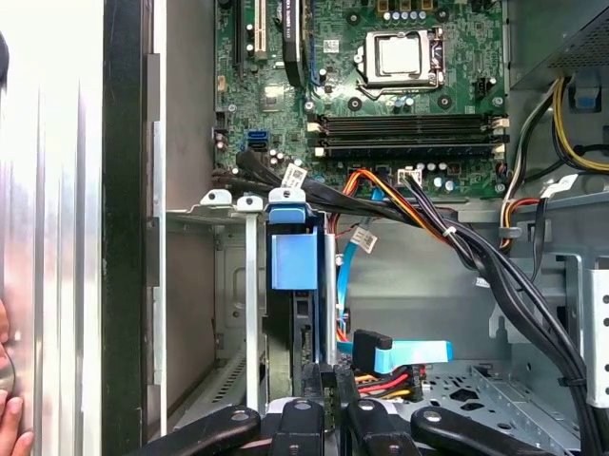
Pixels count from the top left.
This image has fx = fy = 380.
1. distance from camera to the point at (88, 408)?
0.344 meters
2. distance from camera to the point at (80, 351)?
0.346 meters
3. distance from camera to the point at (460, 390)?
0.286 meters
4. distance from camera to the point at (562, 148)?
0.282 meters
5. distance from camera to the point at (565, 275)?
0.307 meters
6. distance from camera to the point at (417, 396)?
0.183 meters
